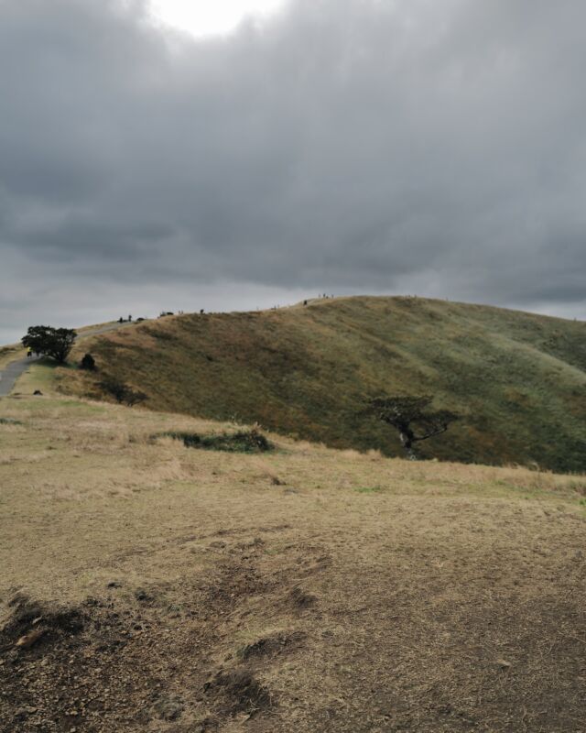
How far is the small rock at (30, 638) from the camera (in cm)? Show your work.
Opposite edges: (16, 648), (44, 630)
Physical size ~ 38.0 cm
Size in pixels = sqrt((44 - 16)**2 + (648 - 630)**2) = 33 px
Focal length ~ 490 px
Distance = focal length * physical size / size in pixels = 490 * 38.0 / 33 = 564.2 cm
